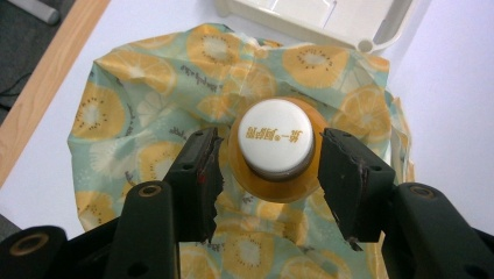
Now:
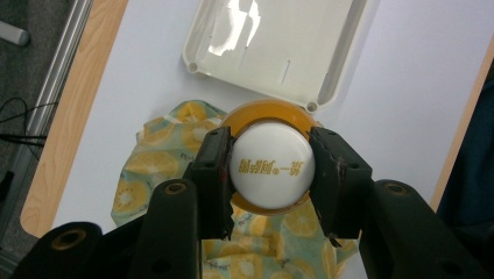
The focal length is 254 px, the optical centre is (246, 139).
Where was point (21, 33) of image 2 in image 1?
[52, 12]
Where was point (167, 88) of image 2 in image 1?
[180, 24]
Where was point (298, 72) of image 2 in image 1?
[346, 16]
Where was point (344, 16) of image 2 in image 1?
out of view
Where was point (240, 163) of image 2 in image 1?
moved
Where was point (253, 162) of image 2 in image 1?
moved
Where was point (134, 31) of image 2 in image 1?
out of view
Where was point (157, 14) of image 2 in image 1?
out of view
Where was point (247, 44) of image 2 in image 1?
out of view
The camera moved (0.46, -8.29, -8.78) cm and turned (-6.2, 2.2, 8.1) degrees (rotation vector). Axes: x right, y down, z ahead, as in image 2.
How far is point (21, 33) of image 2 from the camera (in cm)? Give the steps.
Same point in image 1: (52, 12)
Lens distortion: small
With the camera's turn undone = (52, 12) rotated by (6.2, -2.2, -8.1) degrees = (4, 4)
Disparity in y = 4 − 33 = -29 px
Pixels from centre = 4 − 139 = -135 px
Depth = (focal length × move down − pixels from centre × move ahead) ÷ disparity = (254 × (-8.29) − (-135) × (-8.78)) ÷ (-29) = (-2105.66 − 1185.3) ÷ (-29) = -3290.96 ÷ (-29) = 113.5 cm
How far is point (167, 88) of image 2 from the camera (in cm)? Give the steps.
Same point in image 1: (180, 24)
Lens distortion: small
With the camera's turn undone = (180, 24) rotated by (6.2, -2.2, -8.1) degrees = (147, 0)
Disparity in y = 0 − 88 = -88 px
Pixels from centre = 0 − 139 = -139 px
Depth = (focal length × move down − pixels from centre × move ahead) ÷ disparity = (254 × (-8.29) − (-139) × (-8.78)) ÷ (-88) = (-2105.66 − 1220.42) ÷ (-88) = -3326.08 ÷ (-88) = 37.8 cm
